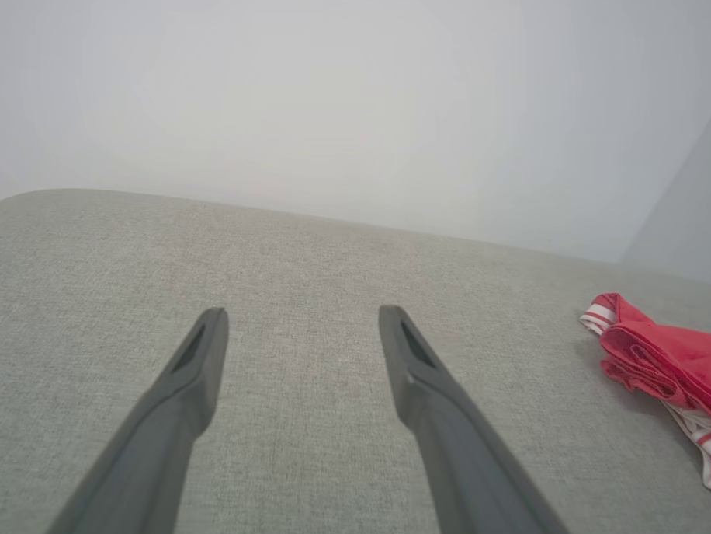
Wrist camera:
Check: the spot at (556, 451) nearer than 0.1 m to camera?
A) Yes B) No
B)
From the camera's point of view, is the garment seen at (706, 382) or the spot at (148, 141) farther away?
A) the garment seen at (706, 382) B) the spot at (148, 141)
B)
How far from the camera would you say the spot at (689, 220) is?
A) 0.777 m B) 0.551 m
A)
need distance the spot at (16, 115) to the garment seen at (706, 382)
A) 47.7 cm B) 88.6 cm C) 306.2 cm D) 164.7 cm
B)
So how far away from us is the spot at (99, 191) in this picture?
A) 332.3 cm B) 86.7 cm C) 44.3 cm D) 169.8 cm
C)
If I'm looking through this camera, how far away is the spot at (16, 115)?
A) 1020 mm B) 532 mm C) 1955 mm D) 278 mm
B)
